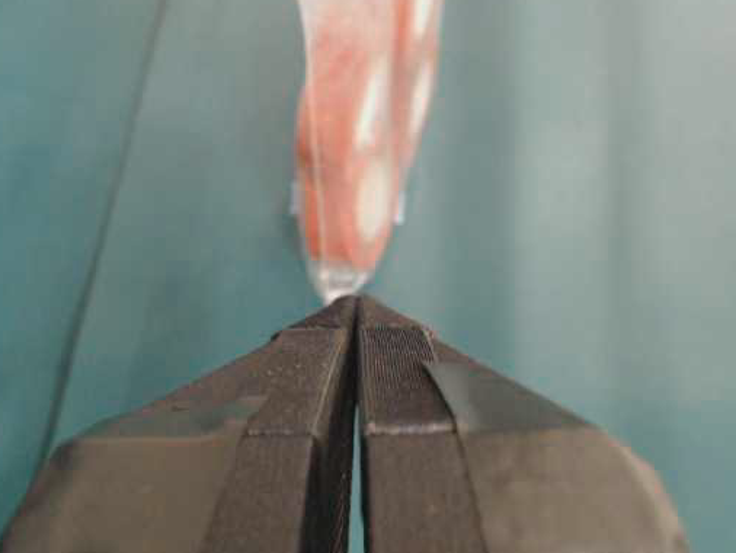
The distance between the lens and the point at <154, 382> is 14.4 inches.
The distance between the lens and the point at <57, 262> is 15.5 inches.
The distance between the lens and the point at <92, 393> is 14.2 inches.
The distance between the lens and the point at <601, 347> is 14.8 inches.
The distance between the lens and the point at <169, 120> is 17.3 inches.
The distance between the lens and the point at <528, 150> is 17.0 inches.
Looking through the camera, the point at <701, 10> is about 19.2 inches away.
